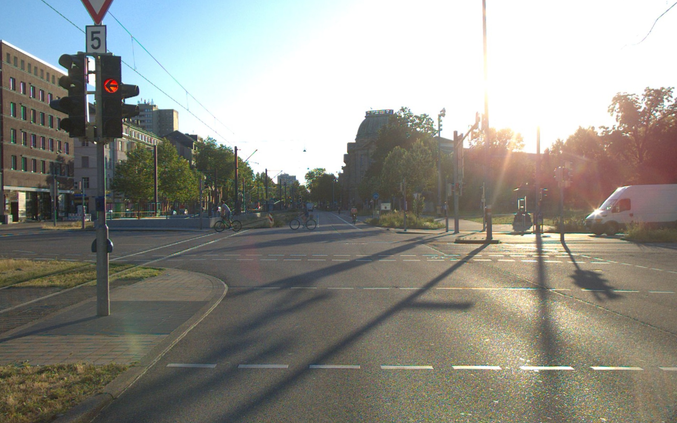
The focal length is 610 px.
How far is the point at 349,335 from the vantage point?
24.5 feet

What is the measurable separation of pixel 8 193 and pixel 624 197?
68.4 metres

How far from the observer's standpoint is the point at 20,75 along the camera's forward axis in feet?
254

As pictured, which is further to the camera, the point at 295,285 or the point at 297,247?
the point at 297,247

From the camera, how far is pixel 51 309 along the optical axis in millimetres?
9245

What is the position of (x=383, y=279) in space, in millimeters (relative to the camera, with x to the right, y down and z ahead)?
(958, 1390, 13271)

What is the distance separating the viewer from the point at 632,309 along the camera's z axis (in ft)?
31.2

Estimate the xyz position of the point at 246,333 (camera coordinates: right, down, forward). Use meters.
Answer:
(-1.13, 1.42, 7.50)

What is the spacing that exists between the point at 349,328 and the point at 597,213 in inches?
1227

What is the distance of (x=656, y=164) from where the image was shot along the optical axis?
73.2 meters

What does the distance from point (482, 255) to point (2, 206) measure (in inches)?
2743

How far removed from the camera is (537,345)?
7.03 metres

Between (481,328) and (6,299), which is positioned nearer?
(481,328)

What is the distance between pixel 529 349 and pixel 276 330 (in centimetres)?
303

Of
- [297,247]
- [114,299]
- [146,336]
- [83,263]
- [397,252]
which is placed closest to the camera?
[146,336]

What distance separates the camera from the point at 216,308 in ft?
30.9

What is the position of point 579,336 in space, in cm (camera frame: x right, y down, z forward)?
(293, 146, 749)

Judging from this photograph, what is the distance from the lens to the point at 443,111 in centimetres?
7348

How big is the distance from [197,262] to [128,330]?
31.8 feet

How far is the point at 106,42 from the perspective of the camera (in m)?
8.54

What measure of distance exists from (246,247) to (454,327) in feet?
54.2

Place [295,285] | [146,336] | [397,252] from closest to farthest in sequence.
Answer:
[146,336] → [295,285] → [397,252]

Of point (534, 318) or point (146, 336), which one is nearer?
point (146, 336)
